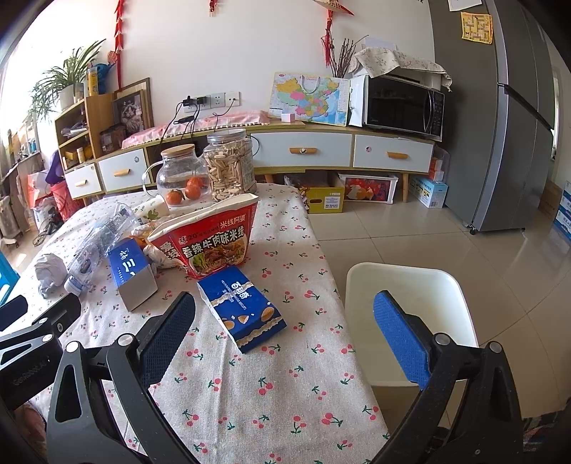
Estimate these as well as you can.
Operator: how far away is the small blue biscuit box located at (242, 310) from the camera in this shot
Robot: 8.3 inches
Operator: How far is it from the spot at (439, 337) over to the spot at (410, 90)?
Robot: 43.2 inches
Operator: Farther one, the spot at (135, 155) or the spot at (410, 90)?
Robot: The spot at (135, 155)
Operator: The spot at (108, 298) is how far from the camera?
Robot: 9.1 inches
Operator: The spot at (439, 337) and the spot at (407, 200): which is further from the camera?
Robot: The spot at (407, 200)
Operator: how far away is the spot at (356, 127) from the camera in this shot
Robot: 37.4 inches
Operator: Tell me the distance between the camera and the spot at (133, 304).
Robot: 8.7 inches
